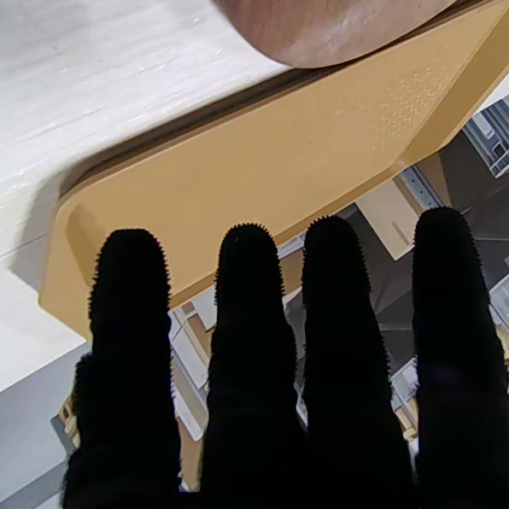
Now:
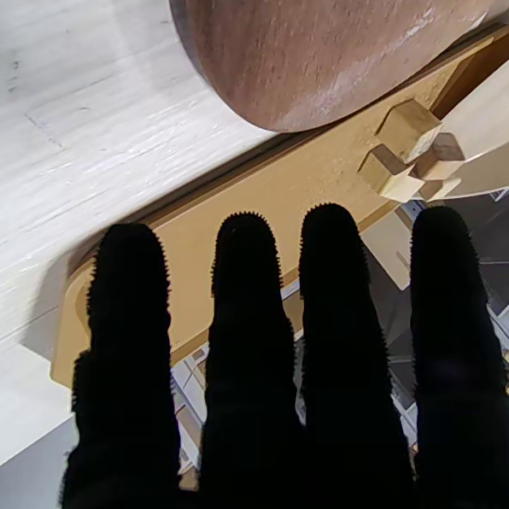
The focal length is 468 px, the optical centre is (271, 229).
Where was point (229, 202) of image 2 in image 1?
[225, 141]
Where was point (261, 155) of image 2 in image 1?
[265, 92]
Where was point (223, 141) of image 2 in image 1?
[227, 70]
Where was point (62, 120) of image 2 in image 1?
[59, 19]
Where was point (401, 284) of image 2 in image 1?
[396, 254]
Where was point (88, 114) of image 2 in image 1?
[86, 16]
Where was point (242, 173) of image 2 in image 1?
[243, 109]
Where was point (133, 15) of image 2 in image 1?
out of view
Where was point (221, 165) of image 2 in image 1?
[222, 99]
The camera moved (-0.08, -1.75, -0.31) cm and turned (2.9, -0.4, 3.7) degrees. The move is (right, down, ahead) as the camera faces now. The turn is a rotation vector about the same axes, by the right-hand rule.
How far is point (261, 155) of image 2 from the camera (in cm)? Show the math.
Same point in image 1: (265, 92)
Lens distortion: small
With the camera's turn undone = (265, 92) rotated by (-2.9, 0.4, -3.7) degrees = (260, 118)
Parallax in y = 118 − 155 = -37 px
Pixels from centre = 118 − 229 = -111 px
Depth = (focal length × move down − pixels from centre × move ahead) ÷ parallax = (468 × (-1.75) − (-111) × (-0.31)) ÷ (-37) = (-819 − 34.41) ÷ (-37) = -853.41 ÷ (-37) = 23.1 cm
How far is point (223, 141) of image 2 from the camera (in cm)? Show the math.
Same point in image 1: (227, 70)
Lens distortion: small
With the camera's turn undone = (227, 70) rotated by (-2.9, 0.4, -3.7) degrees = (222, 99)
Parallax in y = 99 − 141 = -42 px
Pixels from centre = 99 − 229 = -130 px
Depth = (focal length × move down − pixels from centre × move ahead) ÷ parallax = (468 × (-1.75) − (-130) × (-0.31)) ÷ (-42) = (-819 − 40.3) ÷ (-42) = -859.3 ÷ (-42) = 20.5 cm
